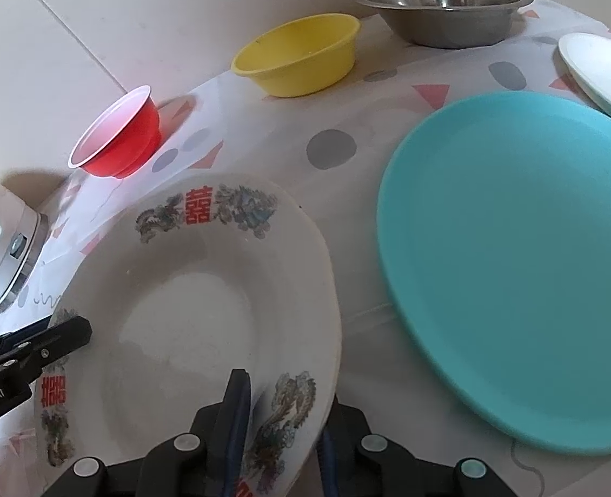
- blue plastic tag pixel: Can't see any blue plastic tag.
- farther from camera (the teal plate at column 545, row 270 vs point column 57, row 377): Point column 57, row 377.
